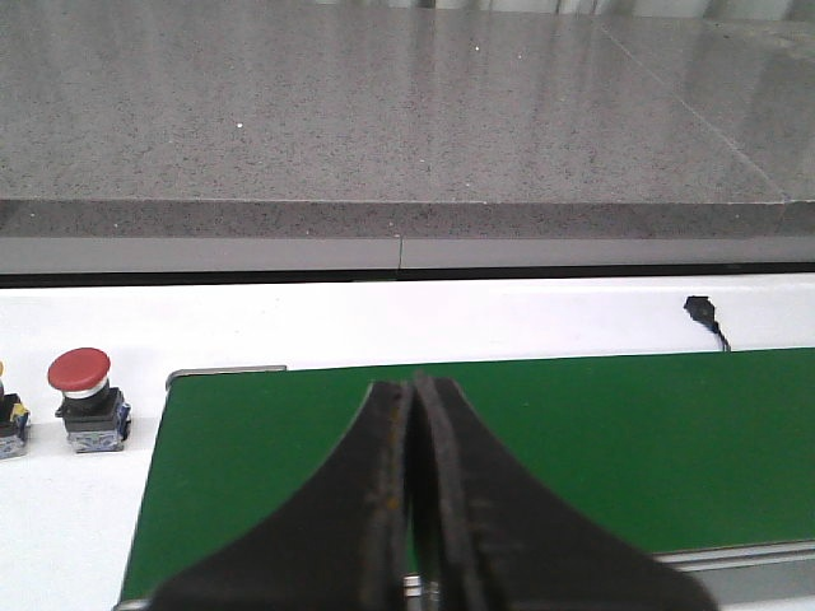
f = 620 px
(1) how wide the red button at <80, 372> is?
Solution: 3.8 centimetres
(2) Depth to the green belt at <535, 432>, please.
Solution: 40.6 centimetres
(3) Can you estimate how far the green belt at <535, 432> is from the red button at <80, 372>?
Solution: 30.2 centimetres
